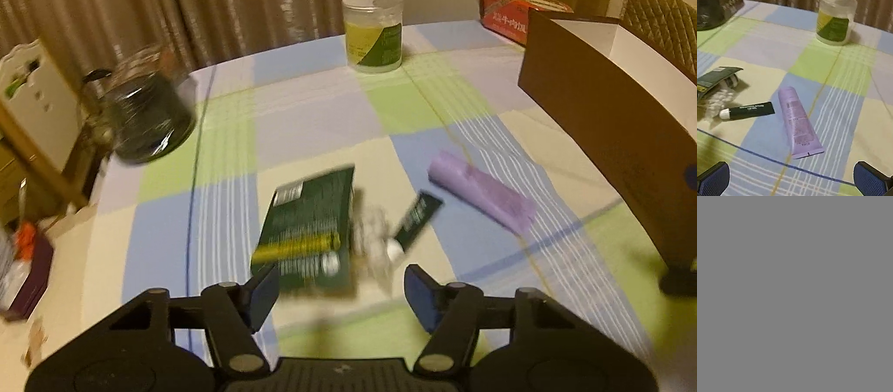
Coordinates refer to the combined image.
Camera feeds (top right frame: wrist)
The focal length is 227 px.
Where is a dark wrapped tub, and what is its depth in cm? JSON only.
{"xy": [711, 2], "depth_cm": 47.9}
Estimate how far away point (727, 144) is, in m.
0.30
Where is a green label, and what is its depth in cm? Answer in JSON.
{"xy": [835, 22], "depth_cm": 44.1}
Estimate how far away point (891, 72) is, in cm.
43.4
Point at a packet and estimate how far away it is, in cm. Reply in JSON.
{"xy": [713, 82], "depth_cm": 33.4}
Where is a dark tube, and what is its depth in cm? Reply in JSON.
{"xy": [749, 110], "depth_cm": 33.6}
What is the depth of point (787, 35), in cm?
50.0
